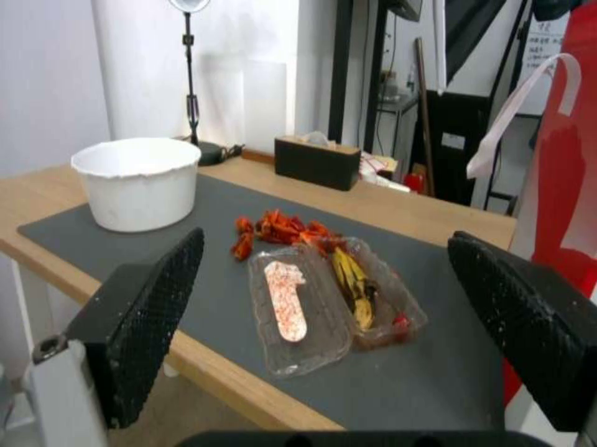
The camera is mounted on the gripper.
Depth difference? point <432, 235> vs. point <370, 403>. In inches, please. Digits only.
12.7
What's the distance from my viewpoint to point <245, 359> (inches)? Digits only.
13.9
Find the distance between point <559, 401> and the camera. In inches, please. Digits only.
2.9
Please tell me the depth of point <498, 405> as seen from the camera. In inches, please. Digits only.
13.2
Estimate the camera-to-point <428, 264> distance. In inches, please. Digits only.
21.8
